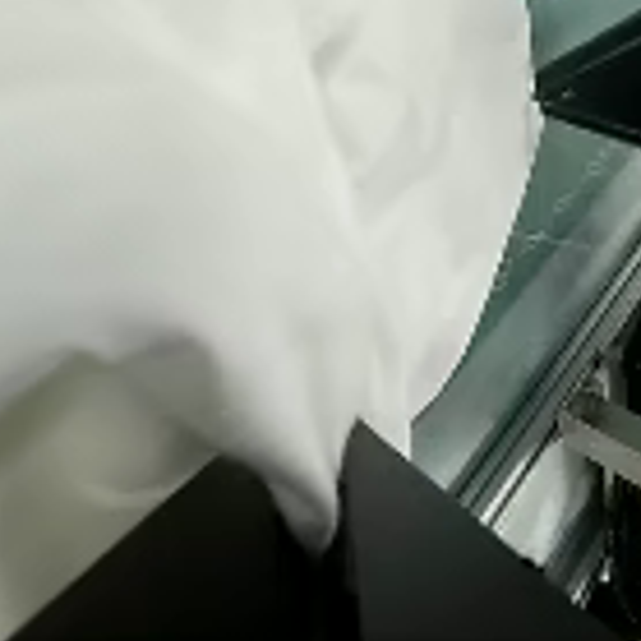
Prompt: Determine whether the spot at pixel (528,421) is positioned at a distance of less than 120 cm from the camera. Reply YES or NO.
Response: YES.

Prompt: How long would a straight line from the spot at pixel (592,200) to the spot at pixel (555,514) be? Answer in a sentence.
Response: The distance is about 15.6 cm.

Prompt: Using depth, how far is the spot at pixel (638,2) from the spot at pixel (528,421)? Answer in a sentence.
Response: That's roughly 21.3 cm.

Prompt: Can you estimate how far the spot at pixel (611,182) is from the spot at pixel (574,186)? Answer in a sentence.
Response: The distance is about 4.5 cm.

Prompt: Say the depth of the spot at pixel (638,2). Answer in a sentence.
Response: The depth is 53.5 cm.

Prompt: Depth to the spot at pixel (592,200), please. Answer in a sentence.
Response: The camera is 53.0 cm from the spot at pixel (592,200).

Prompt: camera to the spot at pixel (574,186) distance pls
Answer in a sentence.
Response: I'd estimate 51.1 cm.

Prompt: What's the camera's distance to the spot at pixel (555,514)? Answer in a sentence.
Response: That's 55.3 cm.

